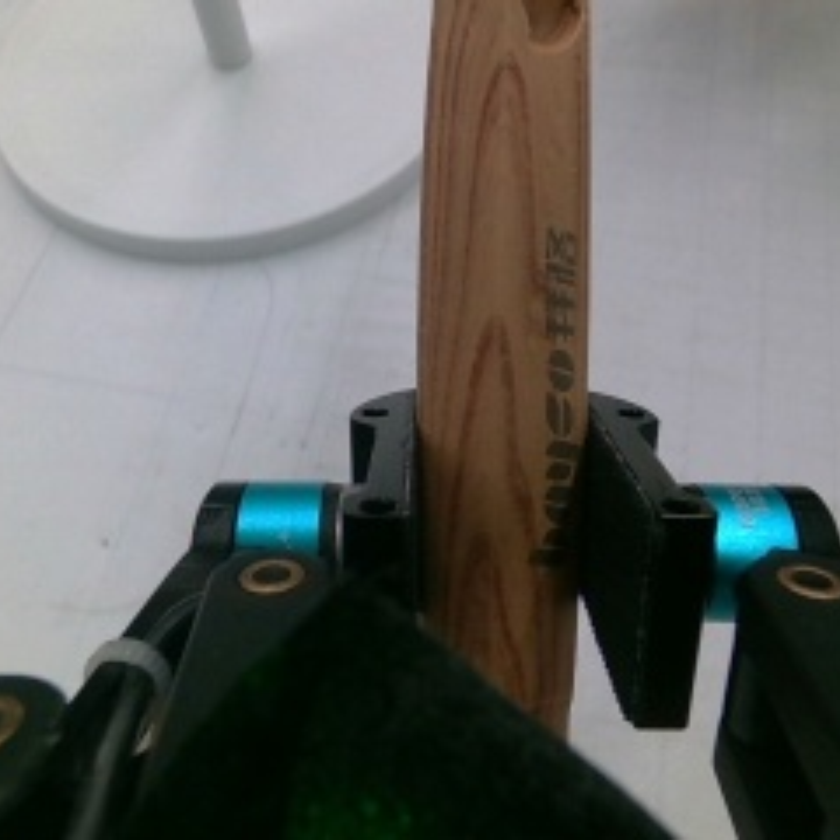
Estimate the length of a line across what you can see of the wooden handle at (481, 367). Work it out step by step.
Physical size ≈ 2.0 cm
Edges: (421, 367), (586, 367)
Size in pixels = 586 - 421 = 165 px
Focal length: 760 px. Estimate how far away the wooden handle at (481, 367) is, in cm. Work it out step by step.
Distance = focal length · physical size / size in pixels = 760 · 2.0 / 165 = 9.2 cm
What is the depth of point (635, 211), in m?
0.299
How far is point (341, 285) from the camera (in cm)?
28.7
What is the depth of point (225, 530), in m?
0.083
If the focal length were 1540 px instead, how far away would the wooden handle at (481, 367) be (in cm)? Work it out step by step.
Distance = focal length · physical size / size in pixels = 1540 · 2.0 / 165 = 18.7 cm
